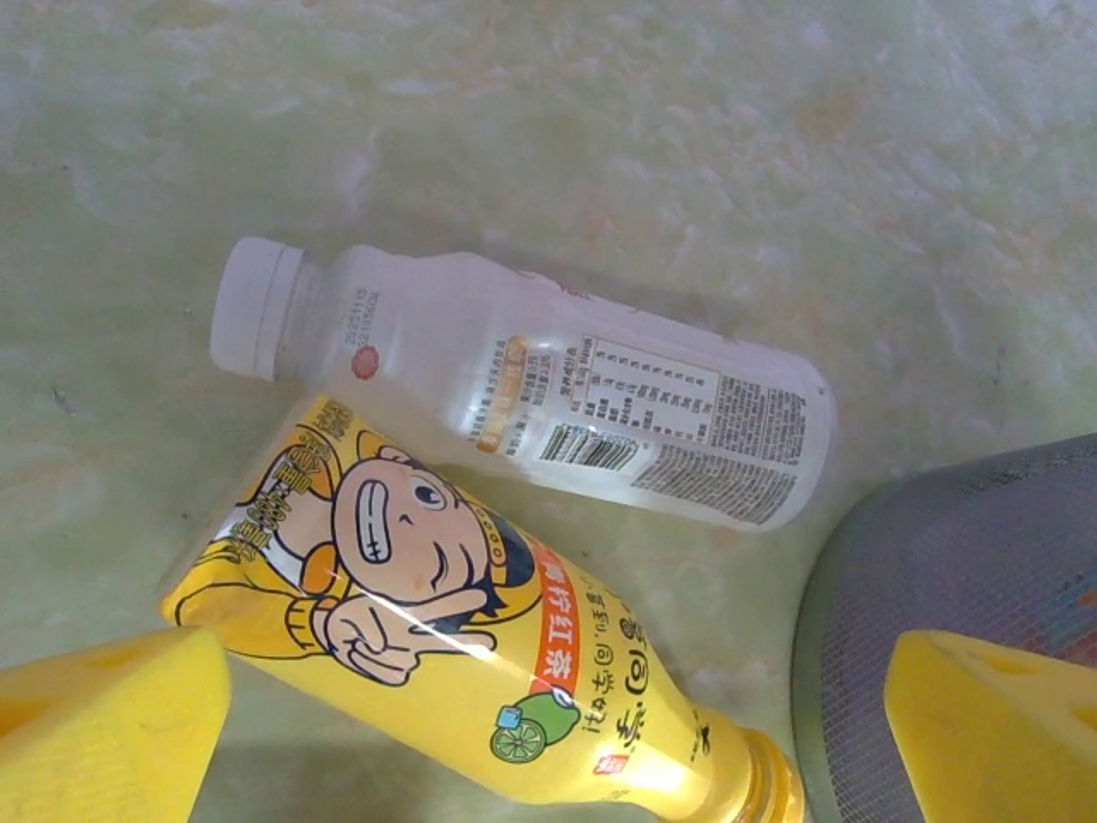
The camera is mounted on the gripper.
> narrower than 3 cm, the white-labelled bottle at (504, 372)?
no
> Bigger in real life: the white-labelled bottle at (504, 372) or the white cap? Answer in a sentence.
my pick is the white-labelled bottle
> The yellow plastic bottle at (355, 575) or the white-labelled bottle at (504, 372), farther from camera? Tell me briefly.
Looks like the white-labelled bottle.
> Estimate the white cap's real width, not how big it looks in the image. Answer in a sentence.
That'd be about 1.8 cm.
